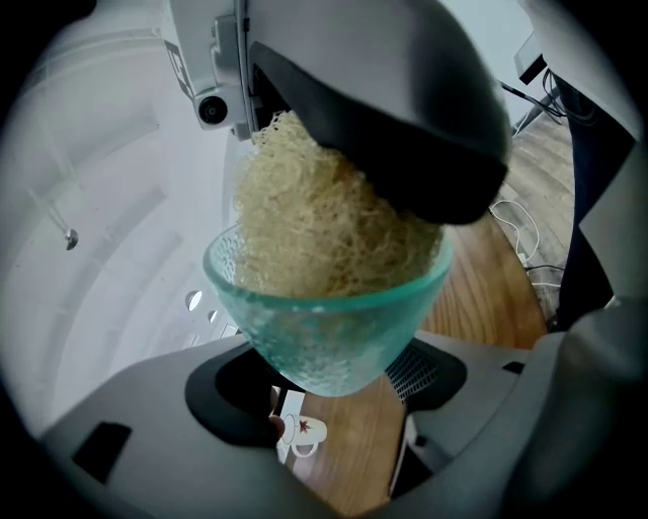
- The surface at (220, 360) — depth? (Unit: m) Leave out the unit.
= 0.04
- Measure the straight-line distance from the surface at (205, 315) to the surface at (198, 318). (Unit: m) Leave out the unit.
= 0.25
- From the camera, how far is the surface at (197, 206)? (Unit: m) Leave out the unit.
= 2.11
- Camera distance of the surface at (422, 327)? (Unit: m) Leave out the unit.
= 0.24
